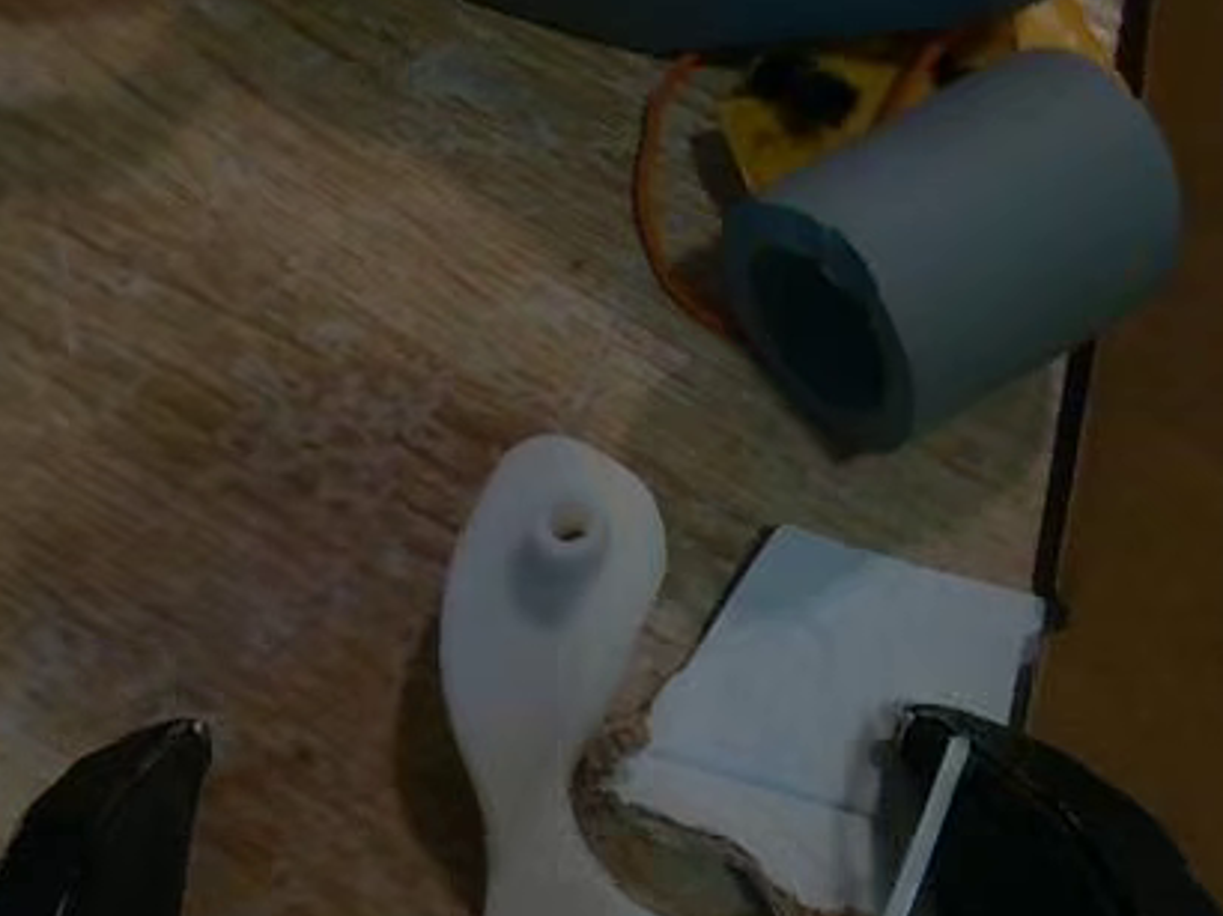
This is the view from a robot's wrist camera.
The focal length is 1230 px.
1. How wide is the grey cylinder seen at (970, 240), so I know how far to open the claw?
Around 25 mm, I'd say.
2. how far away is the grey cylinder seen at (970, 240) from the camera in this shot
Roughly 100 mm from the viewpoint.
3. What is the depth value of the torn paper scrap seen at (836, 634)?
Depth: 114 mm.
